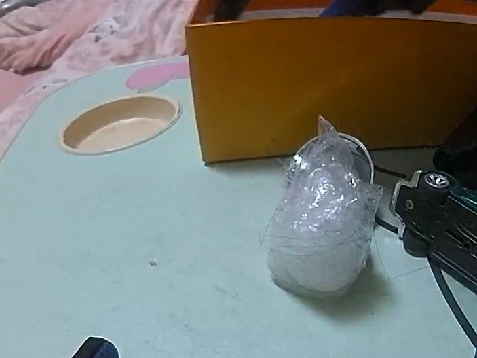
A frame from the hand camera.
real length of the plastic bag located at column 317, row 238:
5.2 cm
